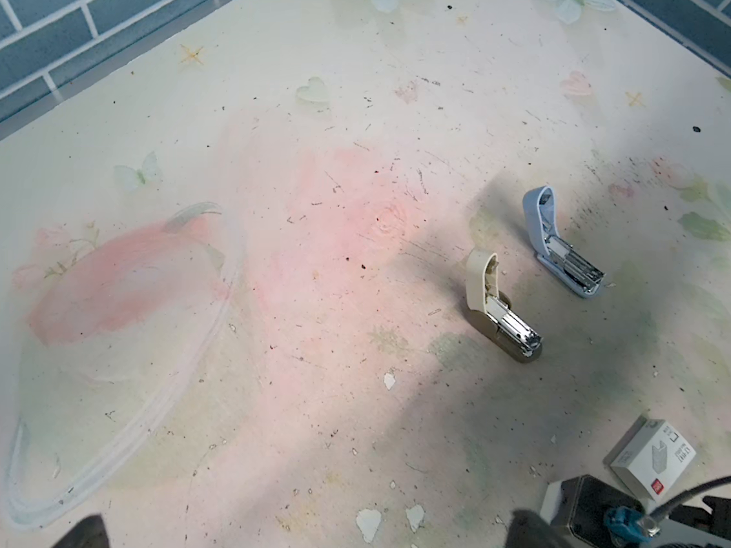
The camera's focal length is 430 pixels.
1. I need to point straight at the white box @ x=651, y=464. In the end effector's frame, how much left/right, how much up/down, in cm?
It's 26.9cm right and 17.9cm down.
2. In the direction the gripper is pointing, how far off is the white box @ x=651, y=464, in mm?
Around 174mm forward.
